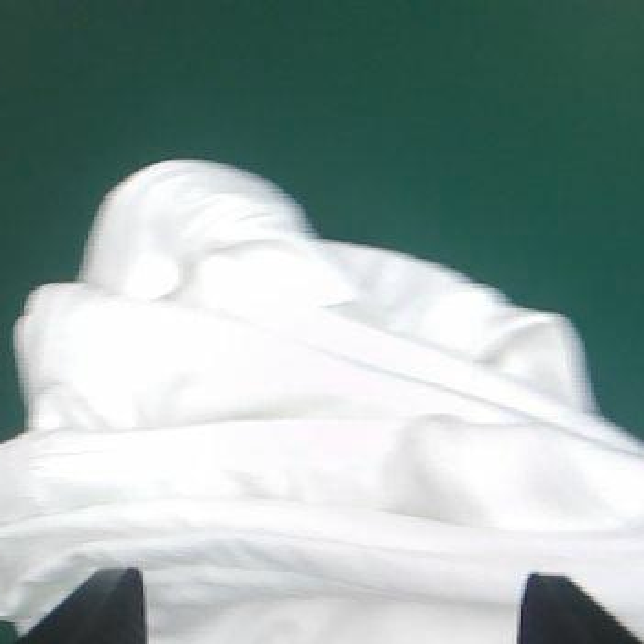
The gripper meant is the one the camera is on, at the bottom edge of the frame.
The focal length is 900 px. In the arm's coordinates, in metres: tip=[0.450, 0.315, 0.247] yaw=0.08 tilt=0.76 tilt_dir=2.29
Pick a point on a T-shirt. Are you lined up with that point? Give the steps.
T-shirt: pixel (342, 461)
Going straight down, the gripper lands at: (592, 626)
Offset right in the image ≈ -0.068 m
Offset up in the image ≈ 0.047 m
Image right, in the arm's axes = (cos(yaw), sin(yaw)) = (cos(0.08), sin(0.08)) = (0.997, 0.080)
Image up, in the arm's axes = (-sin(yaw), cos(yaw)) = (-0.080, 0.997)
Move = offset right * image right + offset up * image up = -0.068 * (0.997, 0.080) + 0.047 * (-0.080, 0.997) = (-0.072, 0.041) m
New position = tip + move = (0.450, 0.315) + (-0.072, 0.041) = (0.378, 0.356) m
Length of the move = sqrt((-0.072)^2 + 0.041^2) = 0.083 m
Lined up (within 0.02 m)? 0.083 >= 0.02, so no
